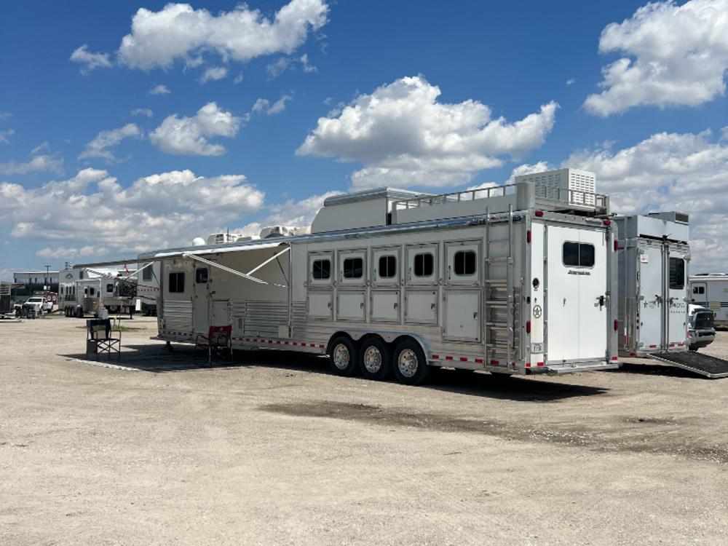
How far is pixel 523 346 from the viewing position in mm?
11117

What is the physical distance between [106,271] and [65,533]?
45.5 m

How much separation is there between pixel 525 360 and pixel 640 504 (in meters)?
5.42

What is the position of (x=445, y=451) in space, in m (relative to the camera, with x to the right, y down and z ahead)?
(0.87, 1.89, 7.64)

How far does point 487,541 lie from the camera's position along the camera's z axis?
16.0 feet

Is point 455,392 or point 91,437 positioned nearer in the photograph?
point 91,437

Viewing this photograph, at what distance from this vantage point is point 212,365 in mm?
16406

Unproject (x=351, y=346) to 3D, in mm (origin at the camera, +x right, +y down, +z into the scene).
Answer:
(-249, 1445, 14156)

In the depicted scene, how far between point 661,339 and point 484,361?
209 inches

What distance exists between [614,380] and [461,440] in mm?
7422

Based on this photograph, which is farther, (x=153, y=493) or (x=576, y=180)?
(x=576, y=180)

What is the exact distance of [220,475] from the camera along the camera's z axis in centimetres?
656

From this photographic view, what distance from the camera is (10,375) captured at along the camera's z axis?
46.1 ft

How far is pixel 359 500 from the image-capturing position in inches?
228

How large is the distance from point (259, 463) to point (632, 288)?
9968 mm

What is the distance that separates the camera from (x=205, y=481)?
20.8ft

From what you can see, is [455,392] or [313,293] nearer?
[455,392]

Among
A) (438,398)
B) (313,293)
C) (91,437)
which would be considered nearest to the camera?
(91,437)

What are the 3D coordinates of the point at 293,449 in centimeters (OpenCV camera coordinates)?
(-75, 187, 766)

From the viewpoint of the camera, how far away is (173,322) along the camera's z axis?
19078 millimetres

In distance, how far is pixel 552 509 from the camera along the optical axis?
5598 millimetres

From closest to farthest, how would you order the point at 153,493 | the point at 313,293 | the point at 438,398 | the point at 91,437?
the point at 153,493
the point at 91,437
the point at 438,398
the point at 313,293

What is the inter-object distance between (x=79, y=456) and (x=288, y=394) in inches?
194
